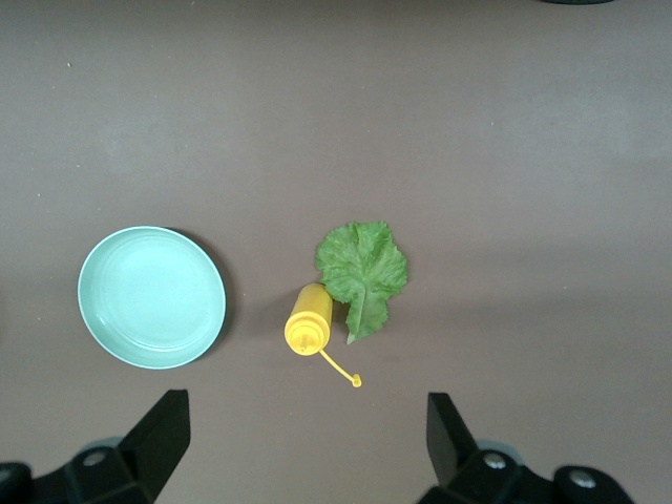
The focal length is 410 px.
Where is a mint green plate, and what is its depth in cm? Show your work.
Location: (150, 289)
Edges: (79, 298), (225, 298)
Apparent size = 225 − 79 = 146 px
Physical size ≈ 19.7 cm
Distance from the camera = focal length × physical size / apparent size = 410 × 19.7 / 146 = 55.3 cm
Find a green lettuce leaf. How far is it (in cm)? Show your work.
Location: (362, 267)
Edges: (345, 225), (385, 320)
Apparent size = √((385 − 345)² + (320 − 225)²) = 103 px
Physical size ≈ 14.0 cm
Distance from the camera = focal length × physical size / apparent size = 410 × 14.0 / 103 = 55.7 cm
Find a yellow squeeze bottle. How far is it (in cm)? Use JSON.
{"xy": [309, 324], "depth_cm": 41.4}
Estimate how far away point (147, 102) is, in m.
0.52
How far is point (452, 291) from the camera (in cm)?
55.8
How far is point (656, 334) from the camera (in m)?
0.56
